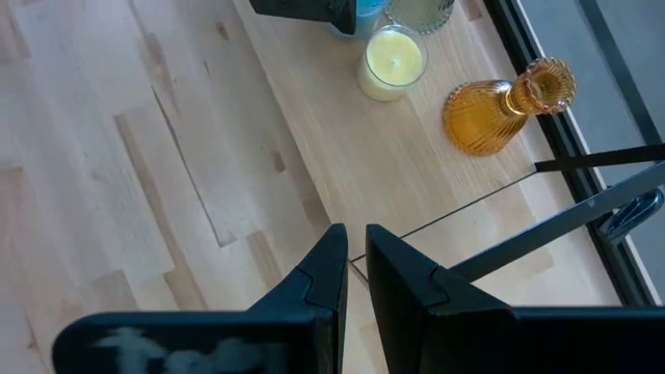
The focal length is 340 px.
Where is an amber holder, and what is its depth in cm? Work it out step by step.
Location: (499, 104)
Opposite edges: (443, 130), (575, 86)
Size in pixels = √((575 − 443)² + (130 − 86)²) = 139 px
Actual size ≈ 10.4 cm
Distance from the camera = focal length × actual size / size in pixels = 340 × 10.4 / 139 = 25.4 cm
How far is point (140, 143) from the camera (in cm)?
31.9
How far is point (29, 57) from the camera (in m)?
0.313
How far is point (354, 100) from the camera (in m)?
0.298
